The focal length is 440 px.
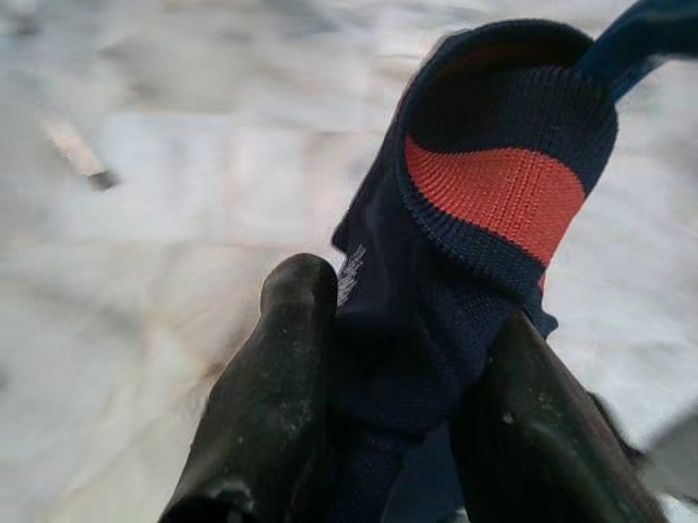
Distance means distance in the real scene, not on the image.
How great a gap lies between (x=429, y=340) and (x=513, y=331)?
0.47 inches

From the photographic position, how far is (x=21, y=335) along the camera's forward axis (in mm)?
738

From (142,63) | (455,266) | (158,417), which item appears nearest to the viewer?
(455,266)

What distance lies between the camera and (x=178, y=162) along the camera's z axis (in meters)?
0.807

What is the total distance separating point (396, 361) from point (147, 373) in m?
0.746

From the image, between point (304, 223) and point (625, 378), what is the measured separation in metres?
0.584

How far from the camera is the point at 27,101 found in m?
0.844

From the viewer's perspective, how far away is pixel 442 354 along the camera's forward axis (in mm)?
61

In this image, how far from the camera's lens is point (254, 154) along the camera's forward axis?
81.2 centimetres

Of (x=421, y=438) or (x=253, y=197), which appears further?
(x=253, y=197)

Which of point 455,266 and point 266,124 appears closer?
point 455,266

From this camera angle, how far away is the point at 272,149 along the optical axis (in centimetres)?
81.5

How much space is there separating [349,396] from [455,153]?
3.9 centimetres

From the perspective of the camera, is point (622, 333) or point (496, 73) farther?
point (622, 333)

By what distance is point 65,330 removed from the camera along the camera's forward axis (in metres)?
0.737

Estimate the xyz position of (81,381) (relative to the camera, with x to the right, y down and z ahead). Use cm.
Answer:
(-44.1, 19.0, 71.5)

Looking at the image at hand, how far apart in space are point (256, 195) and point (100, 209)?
28.0 centimetres

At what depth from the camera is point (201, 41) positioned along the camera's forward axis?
0.897m

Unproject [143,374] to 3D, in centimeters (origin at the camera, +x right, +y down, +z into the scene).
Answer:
(-33.7, 17.6, 71.1)

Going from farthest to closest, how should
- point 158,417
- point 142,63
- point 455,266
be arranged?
1. point 142,63
2. point 158,417
3. point 455,266

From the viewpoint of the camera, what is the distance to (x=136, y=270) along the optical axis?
0.756m

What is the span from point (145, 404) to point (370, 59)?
755 millimetres

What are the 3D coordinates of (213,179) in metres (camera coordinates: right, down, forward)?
(-0.251, -0.157, 0.797)
